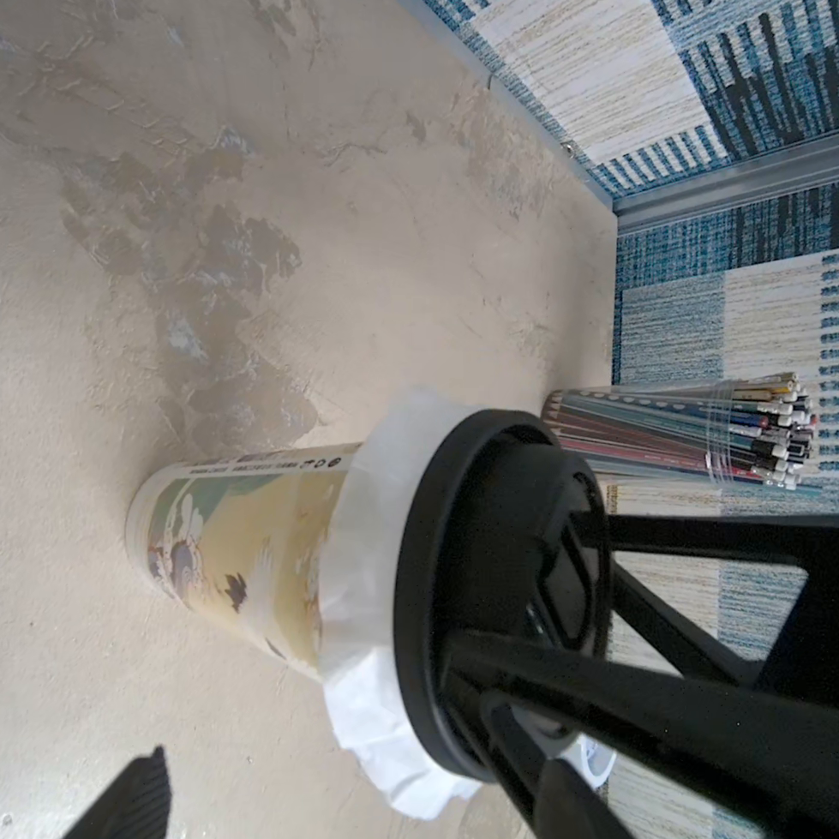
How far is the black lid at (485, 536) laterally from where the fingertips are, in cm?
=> About 3.2 cm right, I think.
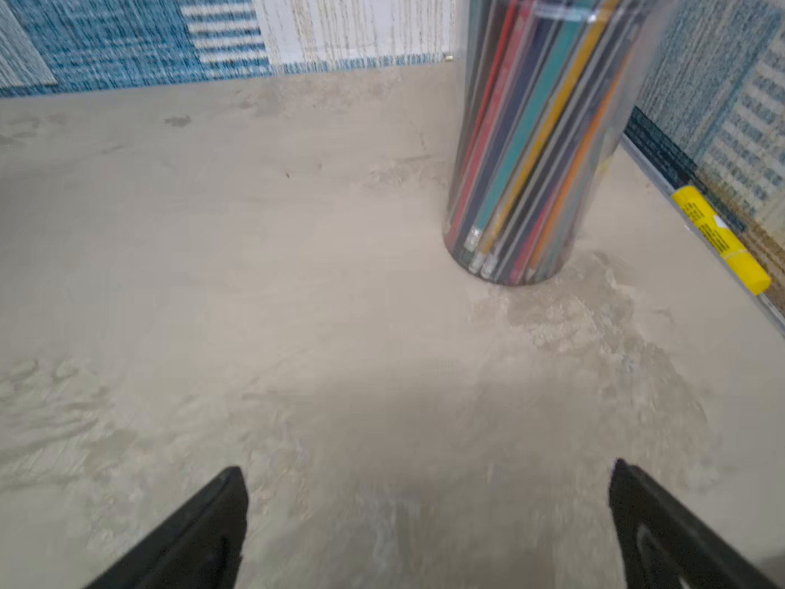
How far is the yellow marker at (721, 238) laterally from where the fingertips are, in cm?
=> About 20.7 cm right, I think.
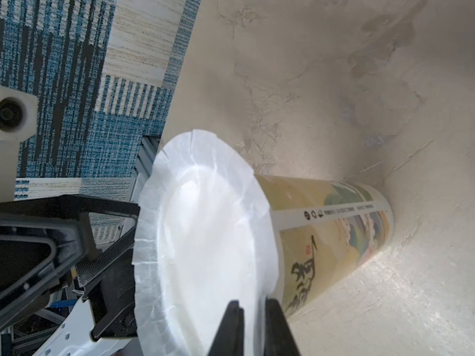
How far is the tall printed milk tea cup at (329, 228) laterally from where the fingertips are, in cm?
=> About 4.2 cm right, I think.
